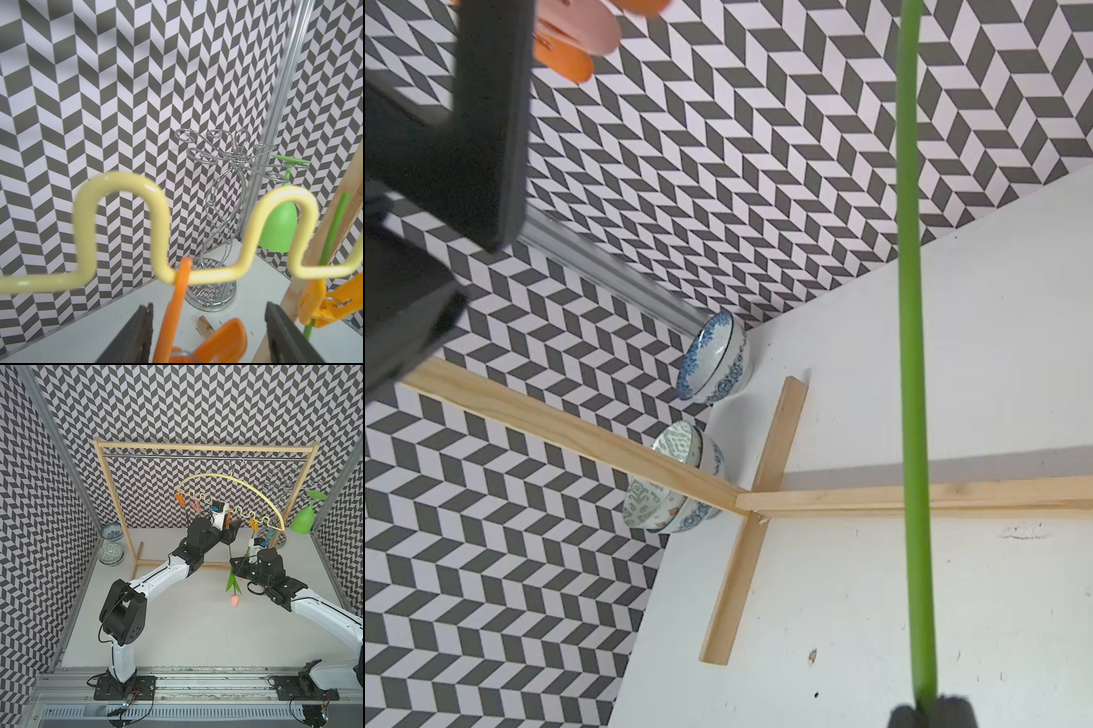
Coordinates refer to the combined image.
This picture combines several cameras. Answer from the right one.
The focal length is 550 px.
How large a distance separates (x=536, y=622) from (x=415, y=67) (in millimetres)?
506

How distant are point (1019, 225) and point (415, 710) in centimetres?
68.0

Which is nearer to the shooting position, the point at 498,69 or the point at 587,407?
the point at 498,69

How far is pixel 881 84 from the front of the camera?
0.42 m

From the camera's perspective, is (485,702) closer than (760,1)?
No

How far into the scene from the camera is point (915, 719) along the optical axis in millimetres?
77

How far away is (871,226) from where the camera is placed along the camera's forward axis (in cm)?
54.6

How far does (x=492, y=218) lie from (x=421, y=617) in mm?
586

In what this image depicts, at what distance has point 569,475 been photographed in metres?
0.69

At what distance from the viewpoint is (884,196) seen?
50.7 cm

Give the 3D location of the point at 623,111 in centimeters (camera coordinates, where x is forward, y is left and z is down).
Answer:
(55.7, 8.4, -21.0)

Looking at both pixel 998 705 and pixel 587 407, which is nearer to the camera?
pixel 998 705

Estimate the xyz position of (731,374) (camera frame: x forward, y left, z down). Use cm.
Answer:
(67.8, -1.0, 1.3)

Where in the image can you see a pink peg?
[574,17]

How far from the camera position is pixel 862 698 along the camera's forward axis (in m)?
0.34

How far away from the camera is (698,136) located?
54.5 cm

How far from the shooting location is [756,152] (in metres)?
0.53

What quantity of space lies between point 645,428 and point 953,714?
688mm
